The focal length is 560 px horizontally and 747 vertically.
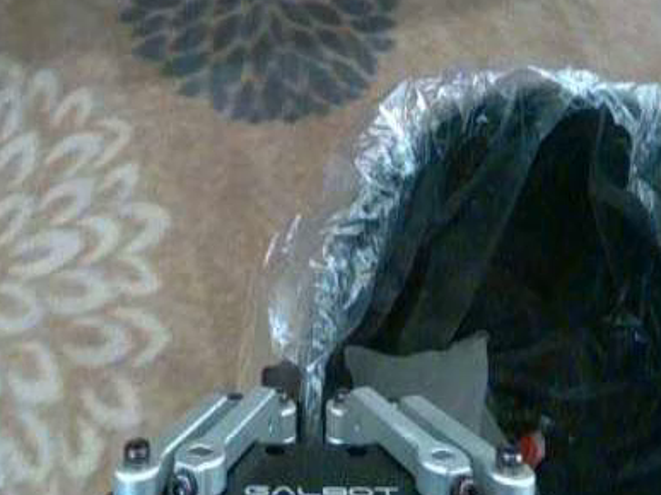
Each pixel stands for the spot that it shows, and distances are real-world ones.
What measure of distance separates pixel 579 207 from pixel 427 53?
50.9 centimetres

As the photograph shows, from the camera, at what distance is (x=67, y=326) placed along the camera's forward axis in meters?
0.495

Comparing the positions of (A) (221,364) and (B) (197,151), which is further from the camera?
(B) (197,151)

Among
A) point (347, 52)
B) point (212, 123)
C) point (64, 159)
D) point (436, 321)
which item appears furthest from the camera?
point (347, 52)

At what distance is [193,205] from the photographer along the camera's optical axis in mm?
568

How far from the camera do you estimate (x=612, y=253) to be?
24.4 cm

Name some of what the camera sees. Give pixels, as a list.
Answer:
- clear plastic liner [313,277]

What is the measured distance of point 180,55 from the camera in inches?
25.10

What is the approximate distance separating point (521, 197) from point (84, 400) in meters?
0.397

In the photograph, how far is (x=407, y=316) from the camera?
243 mm

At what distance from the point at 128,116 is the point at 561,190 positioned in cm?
48.5

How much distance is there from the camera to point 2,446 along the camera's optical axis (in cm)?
44.8

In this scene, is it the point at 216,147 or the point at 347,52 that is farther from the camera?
the point at 347,52

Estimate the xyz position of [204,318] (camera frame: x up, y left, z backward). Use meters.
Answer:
(-0.050, 0.123, -0.527)

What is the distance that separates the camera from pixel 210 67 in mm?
641

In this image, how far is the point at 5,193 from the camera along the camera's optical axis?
20.77 inches

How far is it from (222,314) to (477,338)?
1.026 ft

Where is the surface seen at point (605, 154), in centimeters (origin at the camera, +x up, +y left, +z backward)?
(2.8, -10.6, -22.6)
